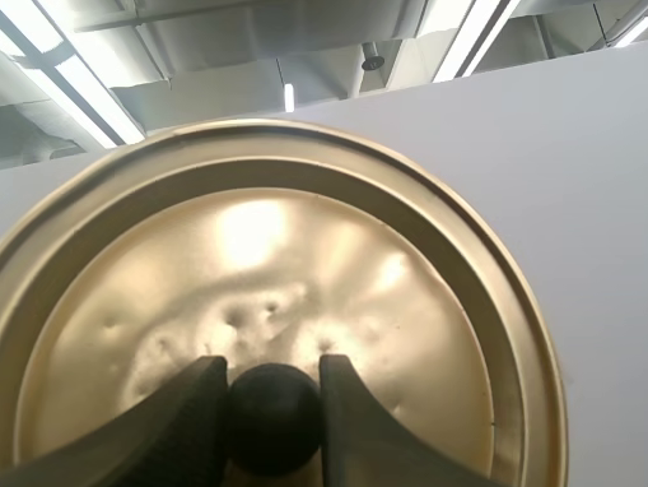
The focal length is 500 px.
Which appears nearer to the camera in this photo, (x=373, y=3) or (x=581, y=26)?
(x=373, y=3)

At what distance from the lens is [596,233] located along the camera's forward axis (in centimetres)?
36.5

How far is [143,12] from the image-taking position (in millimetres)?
2025

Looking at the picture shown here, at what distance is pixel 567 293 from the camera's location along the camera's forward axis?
13.91 inches

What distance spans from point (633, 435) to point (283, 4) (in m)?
2.054

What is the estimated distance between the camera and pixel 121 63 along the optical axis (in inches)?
97.88

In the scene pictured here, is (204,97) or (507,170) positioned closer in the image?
(507,170)

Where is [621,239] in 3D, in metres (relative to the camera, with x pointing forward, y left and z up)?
(0.363, -0.221, 0.003)

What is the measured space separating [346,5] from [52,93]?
4.729 feet

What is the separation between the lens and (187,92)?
2848mm

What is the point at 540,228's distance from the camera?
36.8cm

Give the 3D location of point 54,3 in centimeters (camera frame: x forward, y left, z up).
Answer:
(179.9, 97.7, 87.0)

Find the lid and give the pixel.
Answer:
(256, 268)

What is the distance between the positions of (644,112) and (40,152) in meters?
3.406

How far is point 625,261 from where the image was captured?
357mm

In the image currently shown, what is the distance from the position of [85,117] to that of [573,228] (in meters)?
2.718

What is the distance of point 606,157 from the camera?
1.269 feet

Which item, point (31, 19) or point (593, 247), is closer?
point (593, 247)
